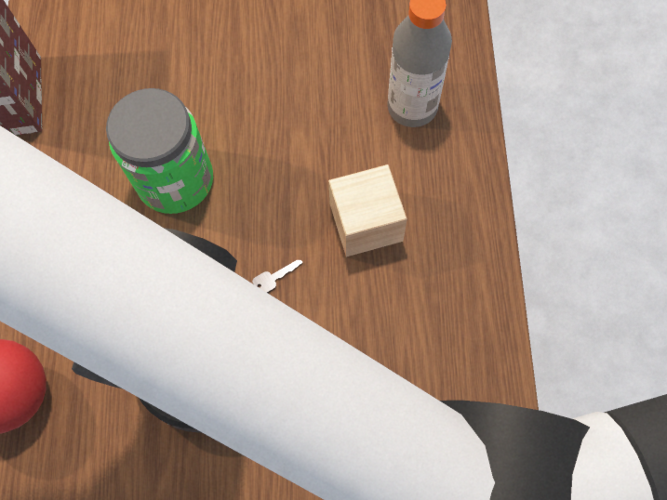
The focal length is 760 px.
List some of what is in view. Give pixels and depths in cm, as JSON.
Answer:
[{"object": "key", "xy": [271, 280], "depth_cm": 71.9}, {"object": "jar", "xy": [160, 150], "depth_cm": 64.6}, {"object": "cube", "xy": [367, 210], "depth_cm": 68.4}, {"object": "bottle", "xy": [419, 60], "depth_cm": 67.0}]

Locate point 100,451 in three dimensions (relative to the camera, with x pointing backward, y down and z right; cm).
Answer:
(-67.1, 17.9, -20.6)

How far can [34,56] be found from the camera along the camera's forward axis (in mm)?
794

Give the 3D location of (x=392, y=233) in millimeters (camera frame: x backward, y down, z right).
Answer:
(-704, -15, 54)

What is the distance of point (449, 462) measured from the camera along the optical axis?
0.35 meters

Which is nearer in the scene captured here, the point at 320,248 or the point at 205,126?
the point at 320,248

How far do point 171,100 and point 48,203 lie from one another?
0.38 m

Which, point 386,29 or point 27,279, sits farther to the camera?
point 386,29

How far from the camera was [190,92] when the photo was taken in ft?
2.61

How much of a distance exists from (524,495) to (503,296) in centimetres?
37.1

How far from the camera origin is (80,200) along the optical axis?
0.31 metres

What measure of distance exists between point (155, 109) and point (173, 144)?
0.04 m

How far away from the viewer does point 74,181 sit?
0.31 meters

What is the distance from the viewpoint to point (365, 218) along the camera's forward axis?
681mm

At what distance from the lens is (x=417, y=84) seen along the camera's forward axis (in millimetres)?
702

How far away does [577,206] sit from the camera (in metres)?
1.60

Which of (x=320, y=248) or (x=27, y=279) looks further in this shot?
(x=320, y=248)

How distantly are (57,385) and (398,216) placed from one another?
13.69 inches
